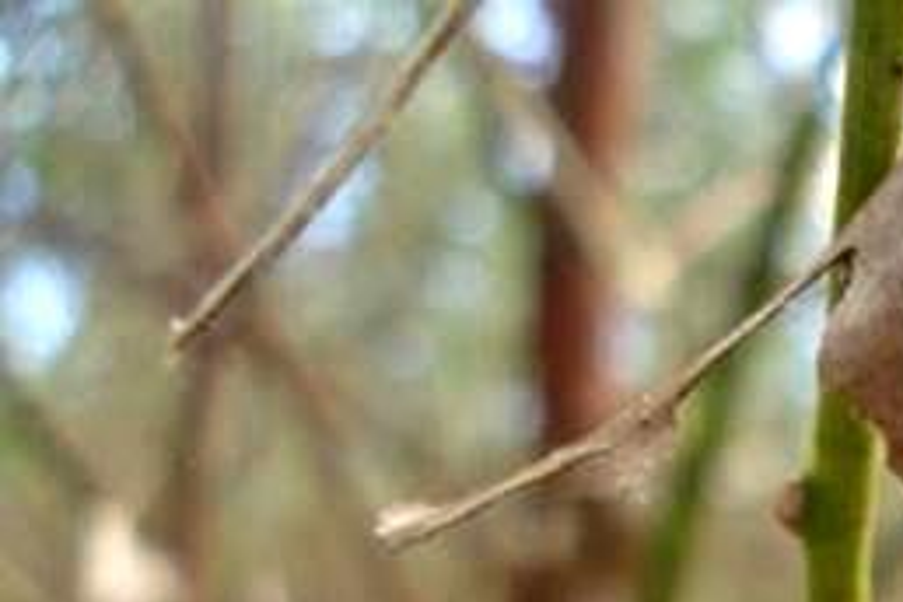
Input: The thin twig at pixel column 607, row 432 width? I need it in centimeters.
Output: 0.2 cm
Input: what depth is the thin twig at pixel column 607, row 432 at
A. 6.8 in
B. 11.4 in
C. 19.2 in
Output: B
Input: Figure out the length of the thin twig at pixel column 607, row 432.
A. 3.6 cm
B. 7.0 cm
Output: A
